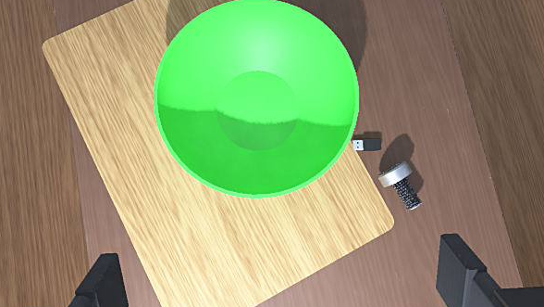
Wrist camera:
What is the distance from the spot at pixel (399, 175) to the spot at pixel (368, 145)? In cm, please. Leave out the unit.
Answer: 5
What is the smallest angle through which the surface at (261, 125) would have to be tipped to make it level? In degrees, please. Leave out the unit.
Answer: 0
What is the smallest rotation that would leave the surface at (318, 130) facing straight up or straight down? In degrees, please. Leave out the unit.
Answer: 44
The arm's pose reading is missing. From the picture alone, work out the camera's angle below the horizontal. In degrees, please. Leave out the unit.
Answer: 83
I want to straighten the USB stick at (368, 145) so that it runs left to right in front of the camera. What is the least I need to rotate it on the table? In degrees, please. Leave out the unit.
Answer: 2
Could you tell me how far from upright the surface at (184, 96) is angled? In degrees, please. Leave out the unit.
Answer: 42
